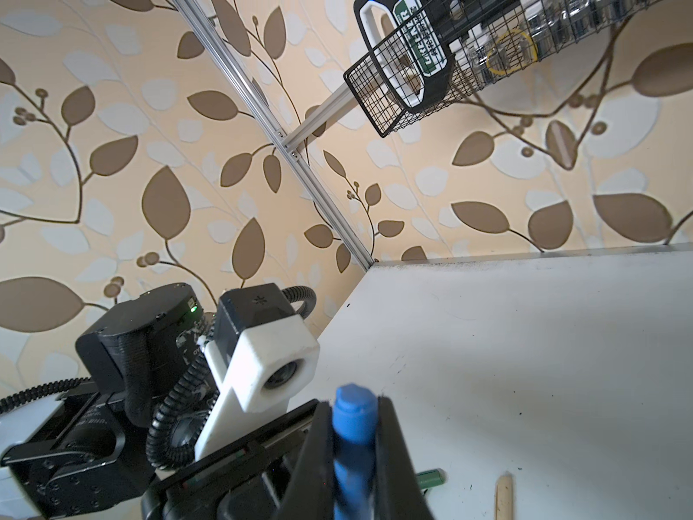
Q: For this image, determine the depth of the spot at pixel [502, 496].
A: 308mm
Q: quick check: the spot at pixel [652, 497] or the spot at pixel [47, 479] closer to cam?
A: The spot at pixel [47, 479]
Q: I need the actual distance from the spot at pixel [279, 235] to the spot at pixel [652, 497], not the on-screen one.
A: 770mm
Q: Is the spot at pixel [279, 235] more than 1100mm from where the picture was taken?
A: No
Q: Say how far the spot at pixel [558, 113] is from the spot at pixel [47, 479].
A: 616mm
Q: how far between the spot at pixel [657, 486] and the spot at pixel [433, 108]
A: 408mm
Q: From the camera's point of view, which is nearer: the spot at pixel [657, 486] or the spot at pixel [558, 113]?
A: The spot at pixel [657, 486]
Q: Estimate the distance between the camera and the spot at pixel [433, 108].
A: 354mm
